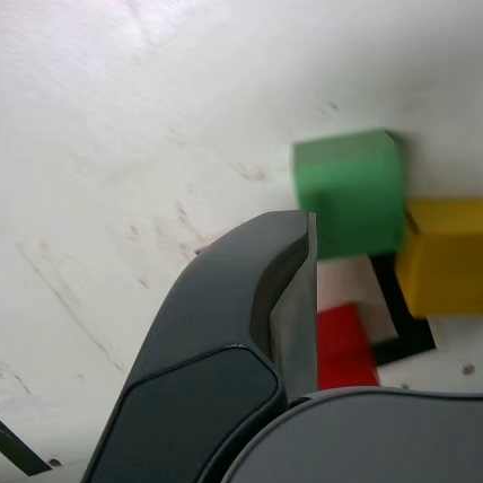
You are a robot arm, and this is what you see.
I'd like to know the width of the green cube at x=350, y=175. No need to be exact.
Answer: around 0.04 meters
